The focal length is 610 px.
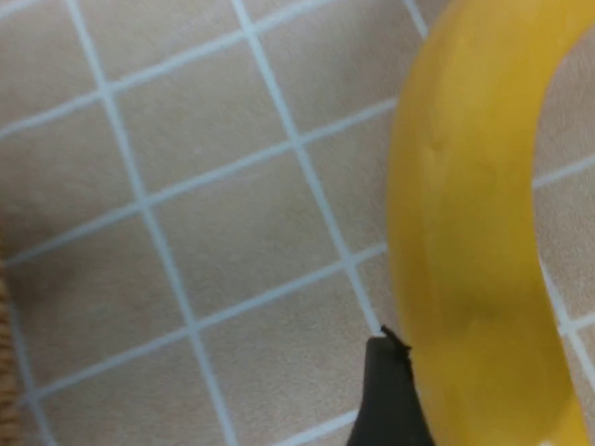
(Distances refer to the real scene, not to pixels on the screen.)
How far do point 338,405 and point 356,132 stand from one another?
0.368 feet

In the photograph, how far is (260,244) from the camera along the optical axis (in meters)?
0.184

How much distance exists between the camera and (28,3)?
0.209 metres

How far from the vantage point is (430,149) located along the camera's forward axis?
135 millimetres

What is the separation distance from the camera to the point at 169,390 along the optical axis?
0.176 metres

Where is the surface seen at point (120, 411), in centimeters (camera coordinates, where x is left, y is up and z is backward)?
(5.1, -5.4, -17.6)

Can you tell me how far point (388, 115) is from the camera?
189 millimetres

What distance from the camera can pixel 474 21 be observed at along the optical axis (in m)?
0.141

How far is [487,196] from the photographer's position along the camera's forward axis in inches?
5.17

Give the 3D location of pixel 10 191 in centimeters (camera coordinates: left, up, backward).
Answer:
(9.1, 1.0, -19.4)

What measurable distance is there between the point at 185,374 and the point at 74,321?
0.123ft

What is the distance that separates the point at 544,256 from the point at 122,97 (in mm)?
138

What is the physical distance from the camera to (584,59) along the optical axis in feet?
0.611

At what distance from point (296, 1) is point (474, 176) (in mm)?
100

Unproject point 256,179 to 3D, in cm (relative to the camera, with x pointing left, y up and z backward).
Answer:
(1.3, 1.4, -18.8)

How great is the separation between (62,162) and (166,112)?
1.44 inches

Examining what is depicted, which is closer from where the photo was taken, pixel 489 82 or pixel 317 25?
pixel 489 82

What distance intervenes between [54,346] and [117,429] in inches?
1.23

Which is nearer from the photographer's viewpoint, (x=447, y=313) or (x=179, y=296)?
(x=447, y=313)

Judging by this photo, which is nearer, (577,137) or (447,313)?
(447,313)

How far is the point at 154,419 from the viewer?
17.5 cm
